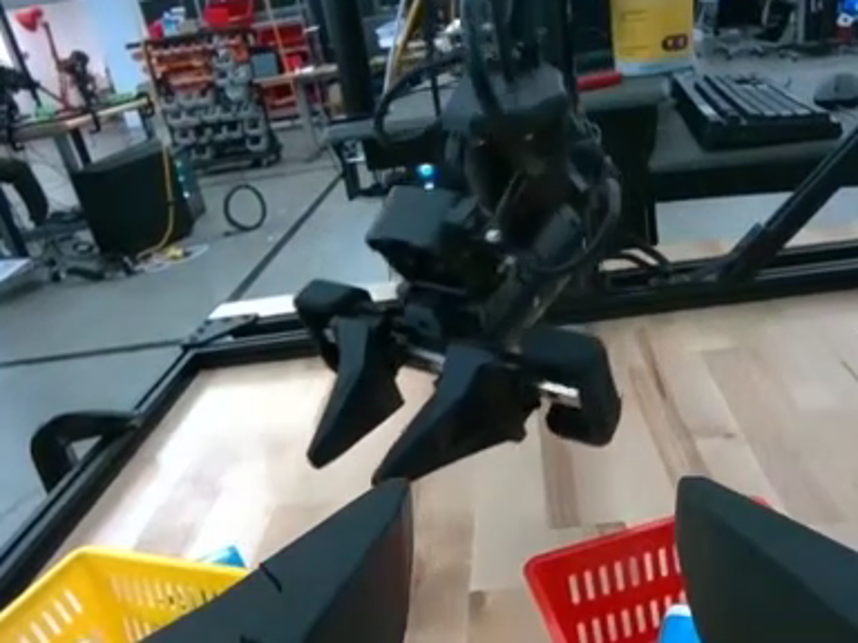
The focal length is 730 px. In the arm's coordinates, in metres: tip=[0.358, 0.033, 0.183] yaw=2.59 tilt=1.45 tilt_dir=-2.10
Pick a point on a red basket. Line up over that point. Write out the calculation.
Red basket: pixel (604, 583)
Spot straight below the gripper: below the image
Error right in the image ≈ 0.016 m
Error up in the image ≈ 0.145 m
Image right, in the arm's axes = (cos(yaw), sin(yaw)) = (cos(2.59), sin(2.59)) = (-0.852, 0.524)
Image up, in the arm's axes = (-sin(yaw), cos(yaw)) = (-0.524, -0.852)
Move = error right × image right + error up × image up = 0.016 × (-0.852, 0.524) + 0.145 × (-0.524, -0.852) = (-0.090, -0.115) m
New position = tip + move = (0.358, 0.033) + (-0.090, -0.115) = (0.268, -0.082) m
Length of the move = √((-0.090)² + (-0.115)²) = 0.146 m
Lined up to begin with (within 0.02 m)? 0.146 ≥ 0.02, so no
